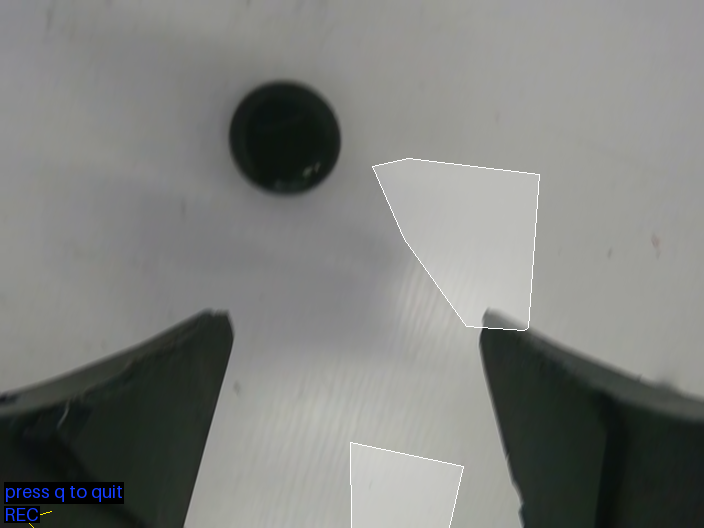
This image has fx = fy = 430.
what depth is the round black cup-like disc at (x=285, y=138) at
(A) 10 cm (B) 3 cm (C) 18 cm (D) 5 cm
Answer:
C
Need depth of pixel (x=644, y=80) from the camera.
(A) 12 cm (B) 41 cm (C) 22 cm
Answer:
C
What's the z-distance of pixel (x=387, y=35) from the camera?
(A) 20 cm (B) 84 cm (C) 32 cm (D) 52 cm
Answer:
A
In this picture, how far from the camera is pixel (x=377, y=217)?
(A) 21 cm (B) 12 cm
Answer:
A
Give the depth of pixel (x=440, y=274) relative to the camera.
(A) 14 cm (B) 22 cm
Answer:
B
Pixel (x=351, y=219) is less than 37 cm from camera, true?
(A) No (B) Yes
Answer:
B
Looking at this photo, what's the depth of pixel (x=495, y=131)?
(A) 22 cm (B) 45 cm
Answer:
A
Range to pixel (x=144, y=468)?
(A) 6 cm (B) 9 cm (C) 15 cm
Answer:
B
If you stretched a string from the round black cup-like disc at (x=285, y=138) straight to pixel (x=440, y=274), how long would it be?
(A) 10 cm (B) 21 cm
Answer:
A
